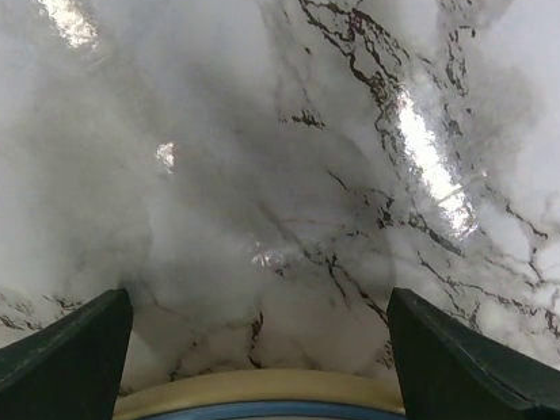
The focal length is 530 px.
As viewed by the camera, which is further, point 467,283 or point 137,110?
point 467,283

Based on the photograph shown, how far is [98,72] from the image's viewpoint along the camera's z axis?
124 mm

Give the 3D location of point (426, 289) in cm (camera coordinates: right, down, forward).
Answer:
(4.2, 2.3, 15.4)

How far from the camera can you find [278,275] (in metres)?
0.15

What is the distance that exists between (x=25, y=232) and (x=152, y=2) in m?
0.07

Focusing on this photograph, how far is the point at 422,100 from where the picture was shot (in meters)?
0.13

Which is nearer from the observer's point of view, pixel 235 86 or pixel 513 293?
pixel 235 86

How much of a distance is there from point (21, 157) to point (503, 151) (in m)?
0.12

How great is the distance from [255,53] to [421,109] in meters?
0.04

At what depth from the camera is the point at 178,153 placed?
0.13 m

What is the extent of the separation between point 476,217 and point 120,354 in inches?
4.00

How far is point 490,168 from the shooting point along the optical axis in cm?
13.7

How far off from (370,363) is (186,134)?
0.298ft

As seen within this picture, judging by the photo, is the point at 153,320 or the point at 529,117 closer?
the point at 529,117

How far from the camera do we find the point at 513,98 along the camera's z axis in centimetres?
13.0

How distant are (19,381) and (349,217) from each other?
0.09 meters

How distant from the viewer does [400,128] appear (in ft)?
0.43

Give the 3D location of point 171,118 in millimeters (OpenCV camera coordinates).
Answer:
(-26, -22, 129)

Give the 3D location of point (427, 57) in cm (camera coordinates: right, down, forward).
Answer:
(3.4, -3.5, 12.5)

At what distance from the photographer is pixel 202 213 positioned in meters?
0.14

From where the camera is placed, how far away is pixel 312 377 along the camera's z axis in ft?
0.50
